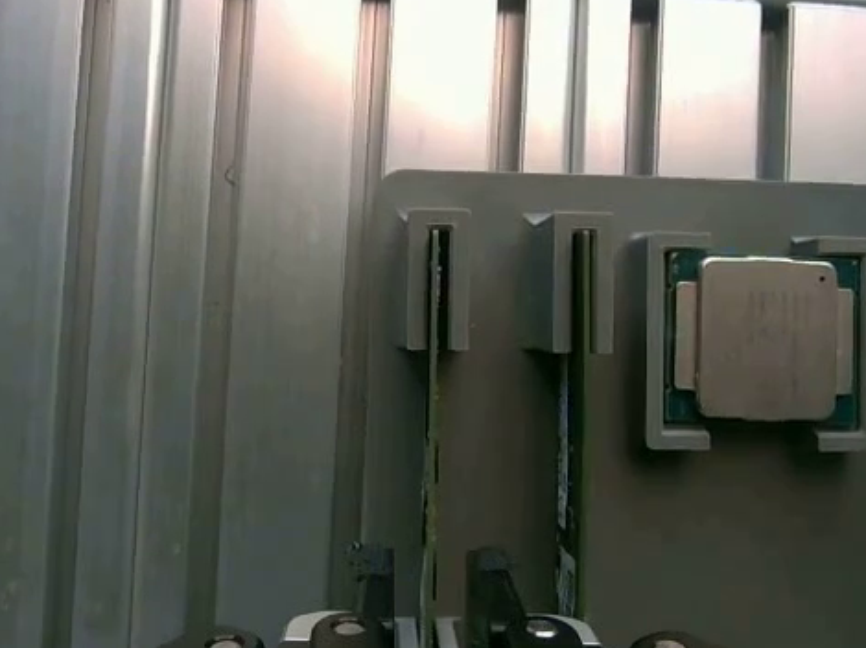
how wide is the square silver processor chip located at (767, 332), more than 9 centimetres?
No.
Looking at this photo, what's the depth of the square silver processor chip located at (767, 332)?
About 19 centimetres.
